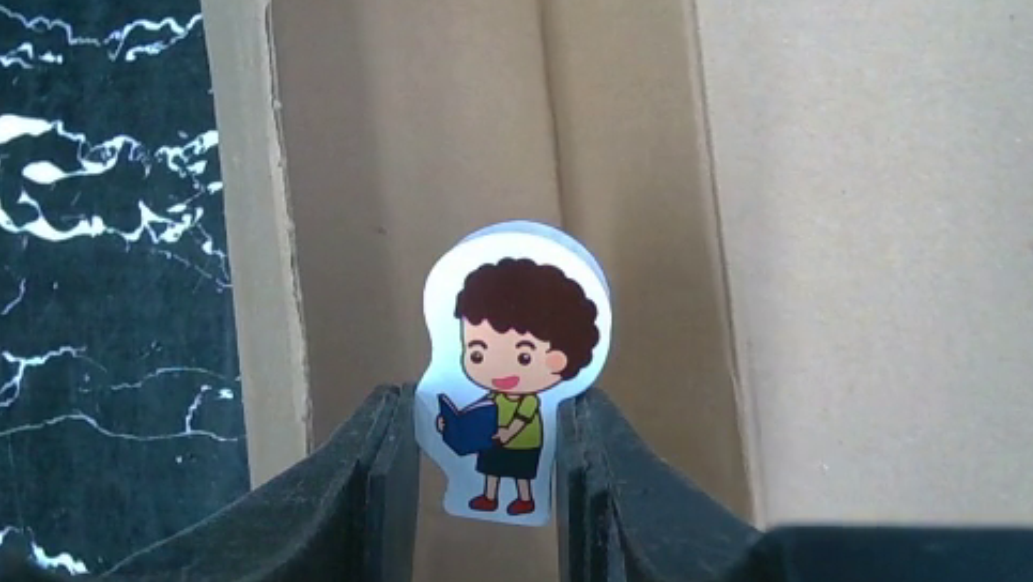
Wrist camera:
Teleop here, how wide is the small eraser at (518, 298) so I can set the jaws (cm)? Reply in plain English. Measured across, the small eraser at (518, 298) comes to 2.6 cm.
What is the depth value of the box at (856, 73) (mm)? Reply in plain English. The camera sees the box at (856, 73) at a depth of 210 mm.
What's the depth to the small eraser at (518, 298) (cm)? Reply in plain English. The estimated depth of the small eraser at (518, 298) from the camera is 13.4 cm.
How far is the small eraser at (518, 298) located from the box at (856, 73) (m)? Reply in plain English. The estimated distance from the box at (856, 73) to the small eraser at (518, 298) is 0.126 m.
